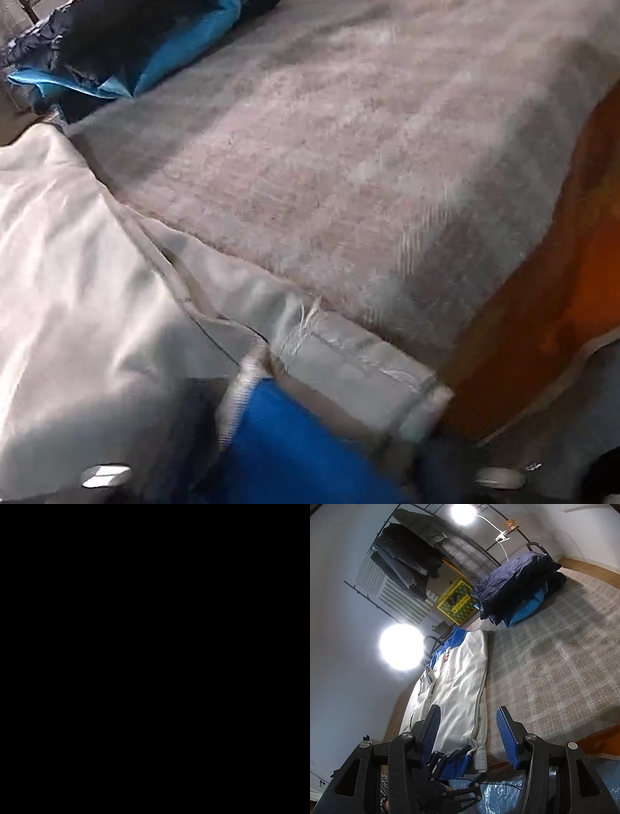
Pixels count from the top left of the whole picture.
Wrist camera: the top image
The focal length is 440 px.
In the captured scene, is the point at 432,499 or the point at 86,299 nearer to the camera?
the point at 432,499

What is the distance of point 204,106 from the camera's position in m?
0.294

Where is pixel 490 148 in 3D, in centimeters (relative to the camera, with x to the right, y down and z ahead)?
(7.2, -4.2, 16.3)

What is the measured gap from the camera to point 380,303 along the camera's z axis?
13.0 cm

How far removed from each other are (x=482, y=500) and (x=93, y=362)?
0.117 m

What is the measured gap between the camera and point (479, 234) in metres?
0.141

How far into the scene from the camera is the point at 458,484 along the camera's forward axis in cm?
6.7

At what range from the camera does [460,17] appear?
11.01 inches

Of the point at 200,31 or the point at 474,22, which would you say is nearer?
the point at 474,22

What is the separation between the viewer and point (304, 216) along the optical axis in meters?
0.167

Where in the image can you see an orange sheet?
[586,287]

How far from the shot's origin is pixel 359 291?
0.132 meters

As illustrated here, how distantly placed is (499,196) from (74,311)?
0.161m

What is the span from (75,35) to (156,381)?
1.122 ft

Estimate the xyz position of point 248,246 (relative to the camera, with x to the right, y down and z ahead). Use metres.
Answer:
(-0.023, -0.002, 0.164)

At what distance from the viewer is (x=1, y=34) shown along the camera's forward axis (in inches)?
28.57

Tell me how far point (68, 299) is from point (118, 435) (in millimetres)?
68

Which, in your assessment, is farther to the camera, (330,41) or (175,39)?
(175,39)
